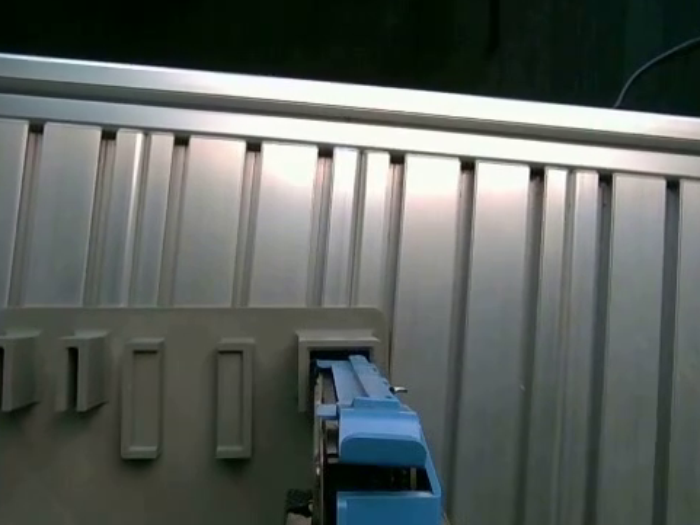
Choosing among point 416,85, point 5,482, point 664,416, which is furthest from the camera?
point 416,85

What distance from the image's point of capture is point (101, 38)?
3.610 ft

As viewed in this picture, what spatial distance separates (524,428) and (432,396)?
5.4cm

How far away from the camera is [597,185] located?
1.079 ft

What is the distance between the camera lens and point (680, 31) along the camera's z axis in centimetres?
119.4

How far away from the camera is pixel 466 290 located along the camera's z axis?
0.320 meters

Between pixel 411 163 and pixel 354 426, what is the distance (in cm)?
22.1

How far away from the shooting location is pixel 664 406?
1.063 ft

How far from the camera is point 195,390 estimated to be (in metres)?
0.294

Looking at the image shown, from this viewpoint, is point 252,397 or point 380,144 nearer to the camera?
point 252,397

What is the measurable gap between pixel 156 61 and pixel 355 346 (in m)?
1.012

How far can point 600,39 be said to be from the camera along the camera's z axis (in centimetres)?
117.7

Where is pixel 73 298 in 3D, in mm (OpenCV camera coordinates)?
(-147, 19, 300)

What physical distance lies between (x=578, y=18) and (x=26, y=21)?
109.7 centimetres

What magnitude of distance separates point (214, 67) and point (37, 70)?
0.858 meters

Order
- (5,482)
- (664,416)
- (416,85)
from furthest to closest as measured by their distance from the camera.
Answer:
(416,85), (664,416), (5,482)

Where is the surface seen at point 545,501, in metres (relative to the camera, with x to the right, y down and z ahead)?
(0.106, 0.130, 0.315)

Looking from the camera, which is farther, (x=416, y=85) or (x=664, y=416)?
(x=416, y=85)

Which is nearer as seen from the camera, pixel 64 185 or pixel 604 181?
pixel 64 185

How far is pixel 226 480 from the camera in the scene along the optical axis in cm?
29.3

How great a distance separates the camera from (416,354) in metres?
0.315

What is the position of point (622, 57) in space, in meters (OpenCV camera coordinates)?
(0.552, -0.417, 1.178)

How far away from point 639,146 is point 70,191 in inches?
12.70
